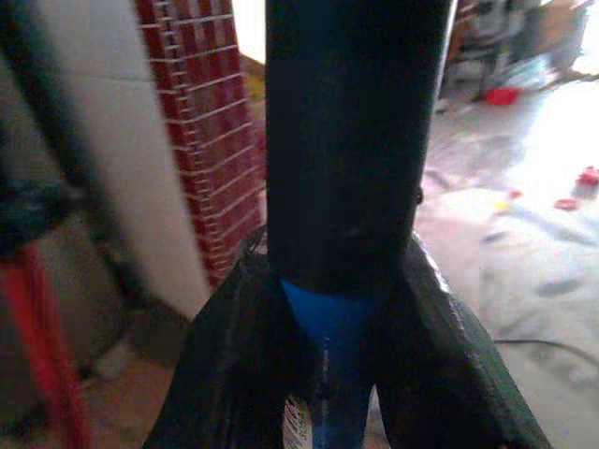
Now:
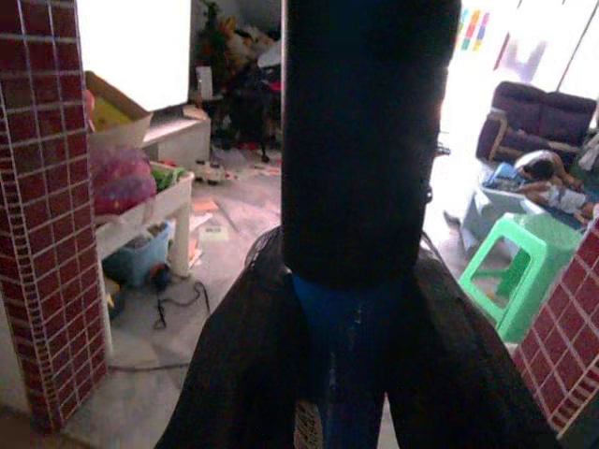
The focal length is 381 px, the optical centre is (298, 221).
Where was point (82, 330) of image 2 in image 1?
hidden
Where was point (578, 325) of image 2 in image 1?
out of view
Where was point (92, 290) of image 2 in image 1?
hidden
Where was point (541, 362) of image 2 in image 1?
out of view
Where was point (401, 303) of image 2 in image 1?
on the gripper
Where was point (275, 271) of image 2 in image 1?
on the gripper
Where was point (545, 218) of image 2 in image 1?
out of view
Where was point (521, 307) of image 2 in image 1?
out of view
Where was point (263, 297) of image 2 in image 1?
on the gripper
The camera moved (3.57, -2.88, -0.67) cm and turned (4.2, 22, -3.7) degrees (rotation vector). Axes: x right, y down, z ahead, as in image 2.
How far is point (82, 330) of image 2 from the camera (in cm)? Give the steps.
Match in image 1: hidden, so can't triangulate
Depth ~ 84.4 cm
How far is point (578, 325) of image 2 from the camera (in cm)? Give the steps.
Match in image 1: out of view, so can't triangulate
Depth ~ 56.1 cm
